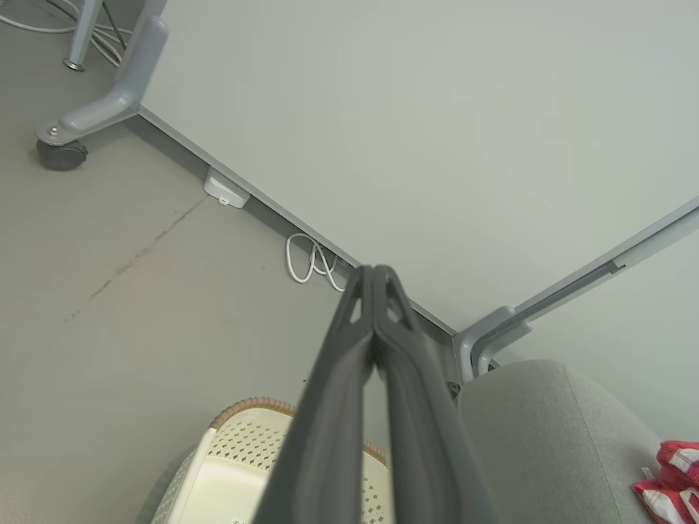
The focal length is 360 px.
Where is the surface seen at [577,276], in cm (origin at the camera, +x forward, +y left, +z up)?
(79.5, -54.2, -3.4)

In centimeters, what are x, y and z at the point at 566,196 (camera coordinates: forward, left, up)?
(68.2, -44.3, 13.4)

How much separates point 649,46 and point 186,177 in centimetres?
89.7

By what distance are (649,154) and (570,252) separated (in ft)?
0.812

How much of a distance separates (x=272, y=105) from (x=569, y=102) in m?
0.540

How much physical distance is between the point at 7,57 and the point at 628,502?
126.7 cm

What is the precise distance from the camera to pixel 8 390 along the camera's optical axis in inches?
16.56

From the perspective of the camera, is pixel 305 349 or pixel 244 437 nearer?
pixel 244 437

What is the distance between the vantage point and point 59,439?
1.390 feet

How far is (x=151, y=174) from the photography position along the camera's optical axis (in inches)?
29.00

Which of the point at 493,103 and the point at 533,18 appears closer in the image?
the point at 533,18

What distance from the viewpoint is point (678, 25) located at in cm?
47.5

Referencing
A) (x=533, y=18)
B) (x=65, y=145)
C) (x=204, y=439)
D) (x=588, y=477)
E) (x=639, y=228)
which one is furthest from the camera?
(x=639, y=228)

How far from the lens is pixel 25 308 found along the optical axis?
0.478 meters

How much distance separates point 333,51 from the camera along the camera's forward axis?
0.599 metres

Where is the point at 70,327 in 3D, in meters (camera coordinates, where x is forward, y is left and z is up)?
(0.496, 0.369, -0.087)

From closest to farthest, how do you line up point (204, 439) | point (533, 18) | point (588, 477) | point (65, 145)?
point (204, 439)
point (588, 477)
point (533, 18)
point (65, 145)

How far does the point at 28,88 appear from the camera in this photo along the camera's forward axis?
26.41 inches

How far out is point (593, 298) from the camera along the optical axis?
0.824 m

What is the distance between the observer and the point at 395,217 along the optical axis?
2.557 ft

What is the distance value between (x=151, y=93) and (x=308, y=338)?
1.867ft

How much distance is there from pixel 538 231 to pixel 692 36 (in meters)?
0.413

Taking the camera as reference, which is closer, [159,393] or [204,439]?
[204,439]
